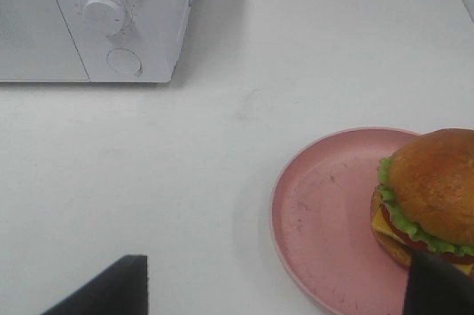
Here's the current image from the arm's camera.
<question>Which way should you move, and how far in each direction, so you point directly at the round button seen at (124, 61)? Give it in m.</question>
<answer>left 0.160 m; up 0.009 m</answer>
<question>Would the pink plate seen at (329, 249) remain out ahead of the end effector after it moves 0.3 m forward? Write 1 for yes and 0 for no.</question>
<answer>0</answer>
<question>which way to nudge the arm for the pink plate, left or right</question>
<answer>right</answer>
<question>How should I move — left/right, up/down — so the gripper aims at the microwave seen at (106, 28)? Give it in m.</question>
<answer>left 0.161 m; up 0.046 m</answer>
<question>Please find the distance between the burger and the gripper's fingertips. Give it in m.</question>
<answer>0.222 m</answer>
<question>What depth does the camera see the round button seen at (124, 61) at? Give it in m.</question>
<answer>0.491 m</answer>
